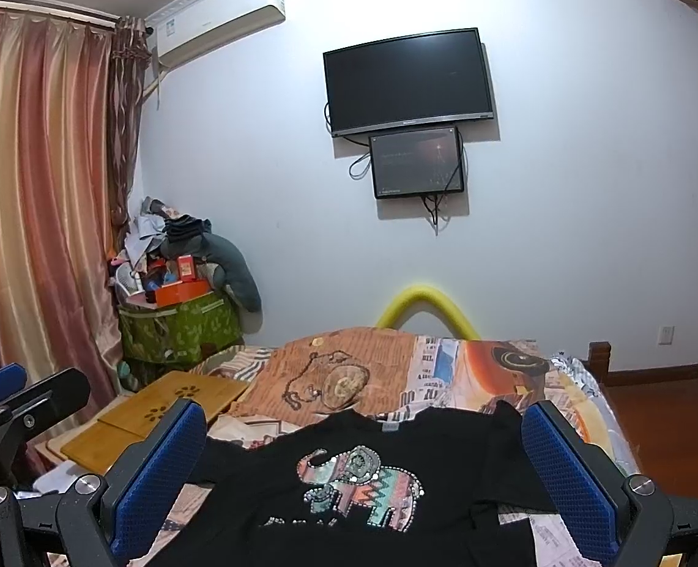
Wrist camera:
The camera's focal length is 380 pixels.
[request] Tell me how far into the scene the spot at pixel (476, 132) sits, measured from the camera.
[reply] 1463 mm
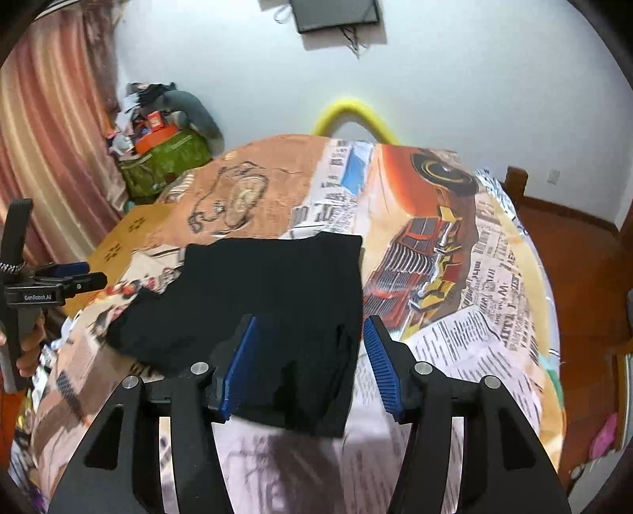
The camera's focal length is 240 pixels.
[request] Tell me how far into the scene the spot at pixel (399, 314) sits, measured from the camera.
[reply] 217 mm
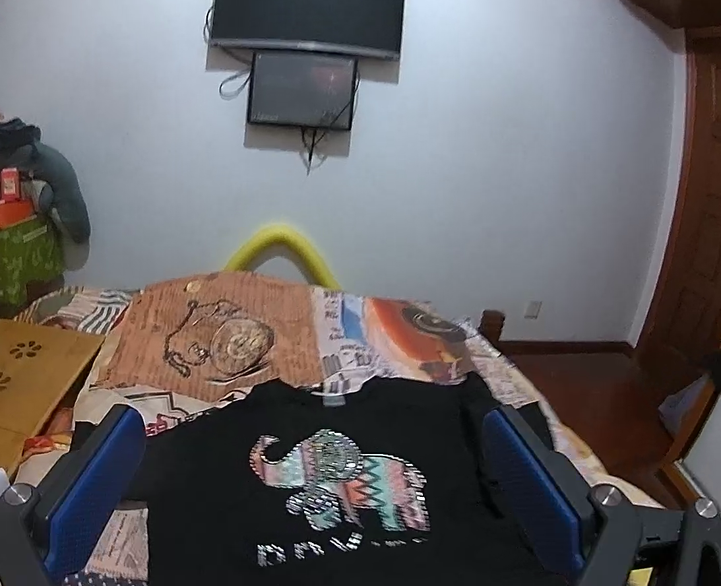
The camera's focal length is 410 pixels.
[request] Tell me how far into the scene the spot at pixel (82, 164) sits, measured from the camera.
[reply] 1333 mm
